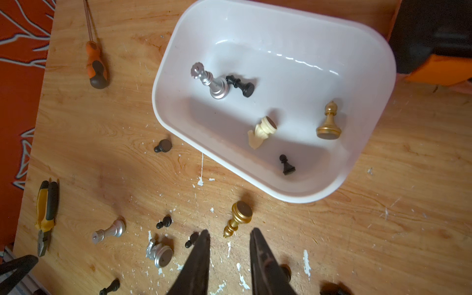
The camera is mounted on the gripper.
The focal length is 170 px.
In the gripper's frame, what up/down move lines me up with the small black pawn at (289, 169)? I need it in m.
down by 0.036
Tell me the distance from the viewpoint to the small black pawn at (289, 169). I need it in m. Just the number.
0.216
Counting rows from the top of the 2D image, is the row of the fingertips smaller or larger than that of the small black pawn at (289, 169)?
Larger
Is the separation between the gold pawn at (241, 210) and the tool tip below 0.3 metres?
Yes
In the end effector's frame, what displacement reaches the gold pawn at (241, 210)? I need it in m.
right by 0.013, then down by 0.082, then forward by 0.096
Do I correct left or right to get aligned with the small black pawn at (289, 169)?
right
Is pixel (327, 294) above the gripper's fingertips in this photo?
No
